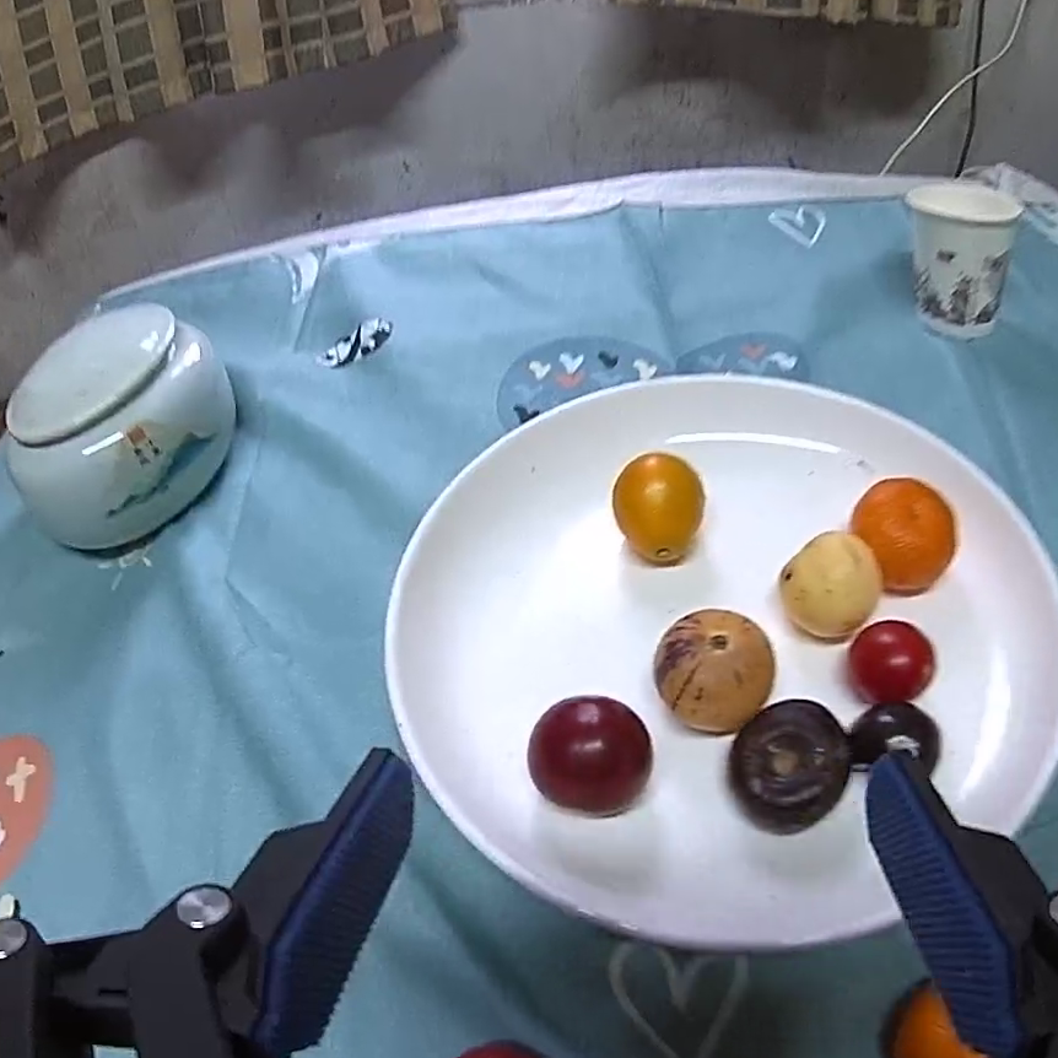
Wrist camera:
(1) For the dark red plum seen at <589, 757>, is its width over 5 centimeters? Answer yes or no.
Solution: No.
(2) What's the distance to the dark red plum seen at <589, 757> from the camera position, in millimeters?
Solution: 218 millimeters.
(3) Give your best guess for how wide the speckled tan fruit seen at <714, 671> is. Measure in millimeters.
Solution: 41 millimeters.
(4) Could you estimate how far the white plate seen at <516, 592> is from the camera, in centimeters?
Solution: 29.7 centimeters.
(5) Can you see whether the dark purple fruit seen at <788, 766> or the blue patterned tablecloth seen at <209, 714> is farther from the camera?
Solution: The blue patterned tablecloth.
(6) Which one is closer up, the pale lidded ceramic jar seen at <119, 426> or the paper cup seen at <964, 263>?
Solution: The pale lidded ceramic jar.
